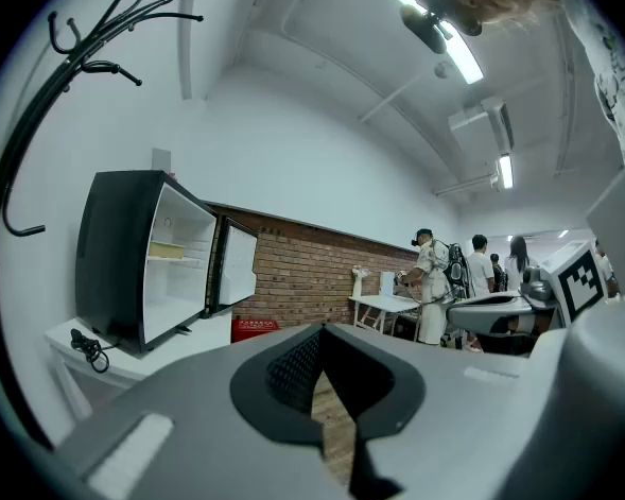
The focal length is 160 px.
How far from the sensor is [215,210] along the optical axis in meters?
1.11

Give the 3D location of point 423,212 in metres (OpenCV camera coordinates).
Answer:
(1.841, -0.616, 2.272)

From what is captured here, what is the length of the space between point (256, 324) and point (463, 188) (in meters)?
3.87

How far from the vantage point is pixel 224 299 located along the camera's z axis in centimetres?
67.5

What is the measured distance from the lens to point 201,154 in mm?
944

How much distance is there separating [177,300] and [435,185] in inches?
158.22

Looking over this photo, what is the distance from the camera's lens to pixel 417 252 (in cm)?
223.5

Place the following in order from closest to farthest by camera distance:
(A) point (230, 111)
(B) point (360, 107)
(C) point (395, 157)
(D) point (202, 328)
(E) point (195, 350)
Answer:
1. (E) point (195, 350)
2. (D) point (202, 328)
3. (A) point (230, 111)
4. (B) point (360, 107)
5. (C) point (395, 157)

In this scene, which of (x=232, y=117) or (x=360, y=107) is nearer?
(x=232, y=117)

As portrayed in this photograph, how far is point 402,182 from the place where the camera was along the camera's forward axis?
2.01 m

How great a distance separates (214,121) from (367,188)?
5.280ft

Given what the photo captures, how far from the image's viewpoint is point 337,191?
1480 millimetres

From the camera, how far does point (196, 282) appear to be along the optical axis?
0.62m

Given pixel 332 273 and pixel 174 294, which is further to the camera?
pixel 332 273

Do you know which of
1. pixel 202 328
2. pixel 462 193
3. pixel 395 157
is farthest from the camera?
pixel 462 193

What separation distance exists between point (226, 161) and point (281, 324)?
1408 millimetres

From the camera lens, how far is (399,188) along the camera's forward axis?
196.3 cm

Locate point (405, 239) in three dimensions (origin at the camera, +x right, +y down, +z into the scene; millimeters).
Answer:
(1282, -144, 1995)

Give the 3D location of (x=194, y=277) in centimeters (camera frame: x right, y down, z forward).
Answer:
(-51.9, 12.2, 61.7)

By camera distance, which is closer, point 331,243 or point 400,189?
point 331,243

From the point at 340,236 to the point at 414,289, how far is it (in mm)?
1746

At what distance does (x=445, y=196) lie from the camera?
9.180ft

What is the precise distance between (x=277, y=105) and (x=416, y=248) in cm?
255.7
